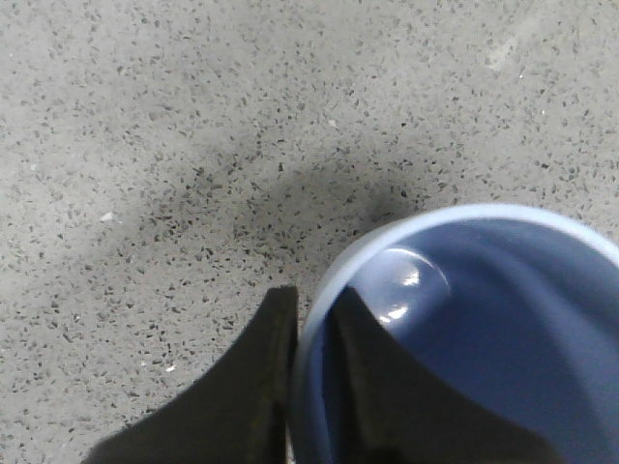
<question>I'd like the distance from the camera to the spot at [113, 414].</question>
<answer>19.0 centimetres</answer>
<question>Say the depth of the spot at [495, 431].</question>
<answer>6.4 centimetres</answer>
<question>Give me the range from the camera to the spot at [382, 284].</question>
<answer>18.6 centimetres</answer>
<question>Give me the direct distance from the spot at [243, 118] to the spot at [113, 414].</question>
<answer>13.0 centimetres</answer>
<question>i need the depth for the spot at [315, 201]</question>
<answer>19.8 centimetres</answer>
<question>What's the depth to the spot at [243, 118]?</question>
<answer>19.8 centimetres</answer>
